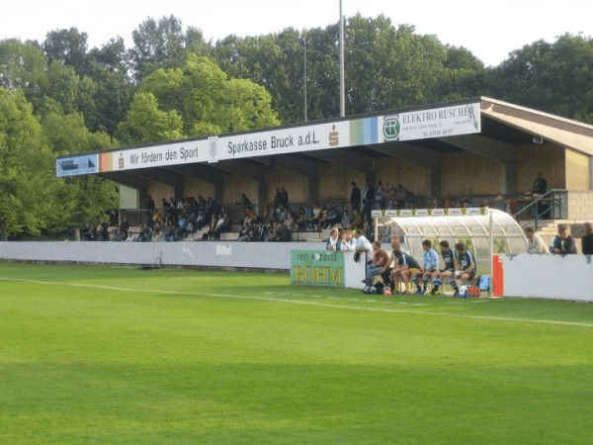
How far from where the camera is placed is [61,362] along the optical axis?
14750 mm

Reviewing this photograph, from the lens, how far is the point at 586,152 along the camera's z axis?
39.2 m

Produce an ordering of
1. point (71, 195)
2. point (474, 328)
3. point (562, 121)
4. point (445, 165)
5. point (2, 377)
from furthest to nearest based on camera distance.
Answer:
point (71, 195) > point (445, 165) > point (562, 121) > point (474, 328) > point (2, 377)

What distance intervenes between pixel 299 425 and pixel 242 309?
570 inches

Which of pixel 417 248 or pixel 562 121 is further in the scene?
pixel 562 121

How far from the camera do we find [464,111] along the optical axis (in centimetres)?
3778

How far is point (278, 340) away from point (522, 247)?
1396 cm

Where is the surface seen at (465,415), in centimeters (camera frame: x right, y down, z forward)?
(156, 179, 1038)

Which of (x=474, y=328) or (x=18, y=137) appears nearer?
(x=474, y=328)

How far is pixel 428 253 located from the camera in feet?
93.7

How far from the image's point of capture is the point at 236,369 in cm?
1391

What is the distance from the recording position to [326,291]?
3072 centimetres

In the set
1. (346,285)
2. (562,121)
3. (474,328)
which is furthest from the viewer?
(562,121)

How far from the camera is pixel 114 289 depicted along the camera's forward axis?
33344 millimetres

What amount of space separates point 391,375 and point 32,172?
6096 centimetres

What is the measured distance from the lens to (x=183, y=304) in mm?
26375

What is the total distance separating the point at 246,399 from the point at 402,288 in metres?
18.6

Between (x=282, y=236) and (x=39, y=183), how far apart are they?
2811 centimetres

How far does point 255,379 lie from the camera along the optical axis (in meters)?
12.9

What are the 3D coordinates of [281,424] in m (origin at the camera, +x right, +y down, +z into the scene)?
(-0.14, 1.81, 10.04)

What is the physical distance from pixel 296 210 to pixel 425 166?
924 centimetres

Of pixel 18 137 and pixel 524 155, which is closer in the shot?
pixel 524 155

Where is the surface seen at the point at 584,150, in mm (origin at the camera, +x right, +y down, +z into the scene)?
(10061, -2502, 39125)
